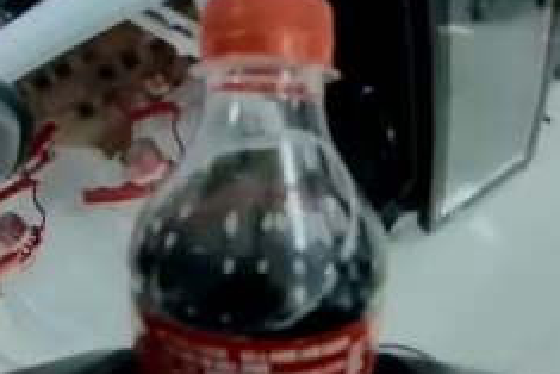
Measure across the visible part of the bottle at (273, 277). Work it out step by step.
Real size ≈ 5.1 cm
Endpoints: (132, 277), (382, 277)
Size in pixels = 382 - 132 = 250 px
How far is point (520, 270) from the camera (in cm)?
66.2
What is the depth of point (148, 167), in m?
0.496
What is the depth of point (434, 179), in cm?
65.7
